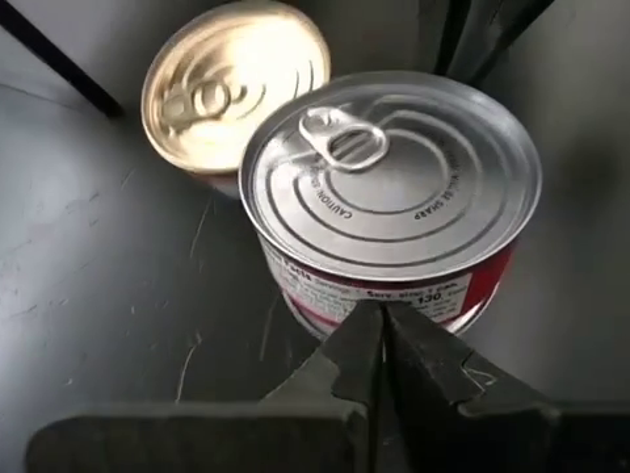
| the spot at pixel (385, 373) farther than the spot at pixel (436, 435) by (centimetres) | 2.8 |
| depth order the spot at pixel (113, 200) vs the spot at pixel (425, 407) - farther | spot at pixel (113, 200) |
| camera range to the spot at pixel (167, 279) (centimetres) | 21.1 |
| depth of the spot at pixel (544, 237) (centimetres) | 17.6 |
| the spot at pixel (496, 417) range from camera (centimetres) | 4.4 |
